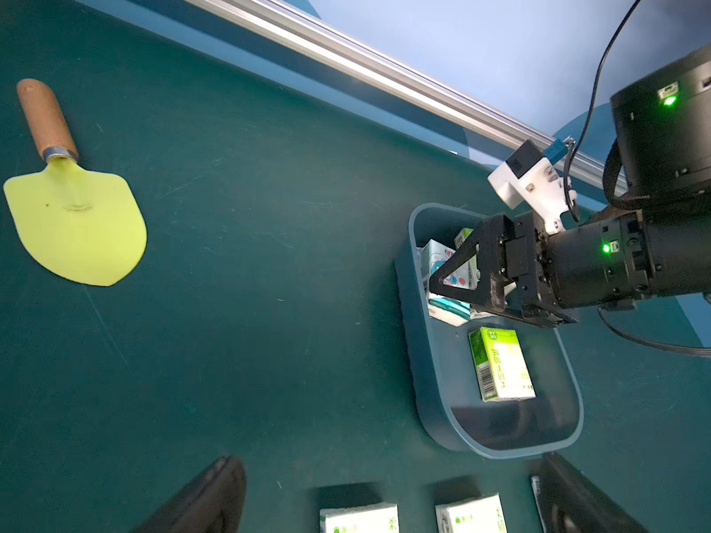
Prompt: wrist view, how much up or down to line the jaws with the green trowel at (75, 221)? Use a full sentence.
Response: Viewed through the wrist-mounted camera, the green trowel at (75, 221) is displaced vertically from the gripper's boresight by 0.025m up.

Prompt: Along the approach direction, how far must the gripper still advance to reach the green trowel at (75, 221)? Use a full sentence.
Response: In the pointing direction, the distance still to close between the jaws and the green trowel at (75, 221) is 0.159m.

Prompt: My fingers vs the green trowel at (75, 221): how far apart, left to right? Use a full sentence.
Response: In the left-right direction, the green trowel at (75, 221) is displaced from the claw by 0.241m to the left.

